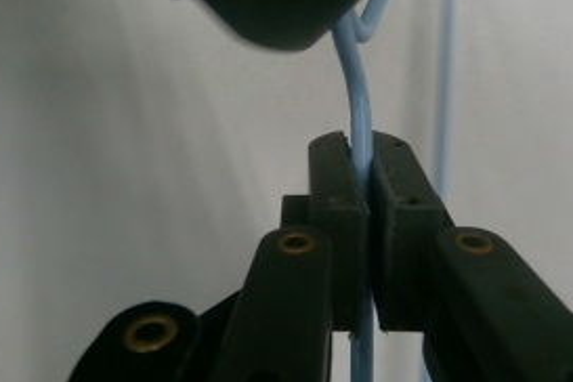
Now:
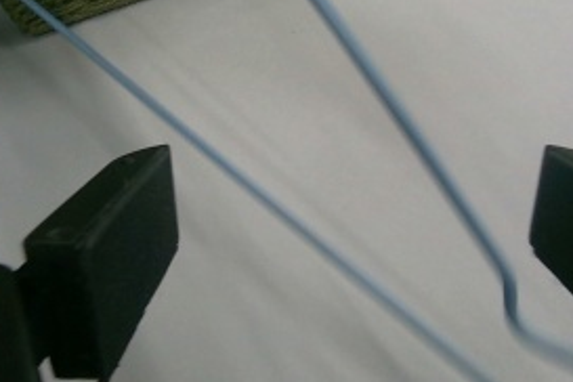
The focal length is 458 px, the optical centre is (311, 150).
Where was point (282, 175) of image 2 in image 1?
hidden
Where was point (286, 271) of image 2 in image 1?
hidden
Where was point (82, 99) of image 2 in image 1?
[96, 42]
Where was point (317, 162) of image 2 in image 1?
hidden
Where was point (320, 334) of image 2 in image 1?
out of view
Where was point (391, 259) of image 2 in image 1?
hidden
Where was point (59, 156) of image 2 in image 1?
[51, 113]
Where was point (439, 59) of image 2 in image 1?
out of view
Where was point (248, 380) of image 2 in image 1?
out of view
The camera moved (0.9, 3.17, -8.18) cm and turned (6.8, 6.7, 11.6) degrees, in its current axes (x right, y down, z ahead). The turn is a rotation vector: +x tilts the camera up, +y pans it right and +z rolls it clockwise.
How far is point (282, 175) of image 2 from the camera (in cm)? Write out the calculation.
In image 1: hidden, so can't triangulate
Depth by eye ≈ 27.6 cm
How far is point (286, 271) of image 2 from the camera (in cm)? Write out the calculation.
In image 1: hidden, so can't triangulate
Depth by eye ≈ 24.5 cm
